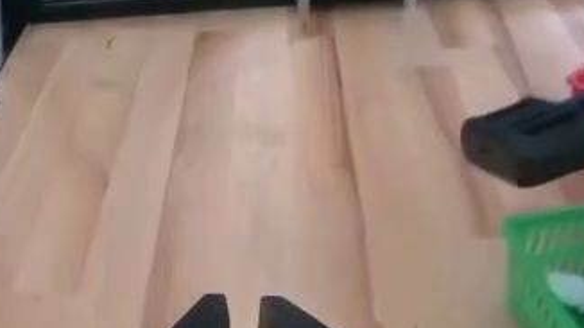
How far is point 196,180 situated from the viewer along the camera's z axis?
0.432 m

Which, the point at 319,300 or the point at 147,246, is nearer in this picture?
the point at 319,300

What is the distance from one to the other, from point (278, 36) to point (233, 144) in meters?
0.170

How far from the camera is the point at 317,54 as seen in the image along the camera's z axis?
563 millimetres

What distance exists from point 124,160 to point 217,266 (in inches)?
5.34

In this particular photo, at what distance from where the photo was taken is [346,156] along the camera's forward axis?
45.0 centimetres

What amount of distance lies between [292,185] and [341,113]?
94mm

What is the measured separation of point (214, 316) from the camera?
0.289ft

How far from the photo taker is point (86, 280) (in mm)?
360

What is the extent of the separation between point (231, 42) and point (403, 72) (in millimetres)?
169

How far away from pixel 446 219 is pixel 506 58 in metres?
0.210

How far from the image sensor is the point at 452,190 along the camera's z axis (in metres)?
0.422

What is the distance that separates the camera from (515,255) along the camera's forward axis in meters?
0.309

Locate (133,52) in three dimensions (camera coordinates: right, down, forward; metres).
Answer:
(-0.159, -0.111, 0.577)

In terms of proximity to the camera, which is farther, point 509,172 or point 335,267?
point 335,267

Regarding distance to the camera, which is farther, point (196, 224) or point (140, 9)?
point (140, 9)

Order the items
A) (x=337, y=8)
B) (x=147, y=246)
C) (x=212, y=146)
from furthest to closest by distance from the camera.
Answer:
(x=337, y=8) → (x=212, y=146) → (x=147, y=246)

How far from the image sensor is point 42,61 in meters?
0.571

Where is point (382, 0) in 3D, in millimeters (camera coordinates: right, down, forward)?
(89, -166, 637)

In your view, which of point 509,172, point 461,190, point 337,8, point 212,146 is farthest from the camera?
point 337,8

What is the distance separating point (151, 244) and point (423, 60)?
0.303 metres

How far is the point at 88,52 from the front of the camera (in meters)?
0.580

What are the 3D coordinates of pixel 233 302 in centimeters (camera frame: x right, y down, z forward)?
(-3.6, 8.4, 34.7)
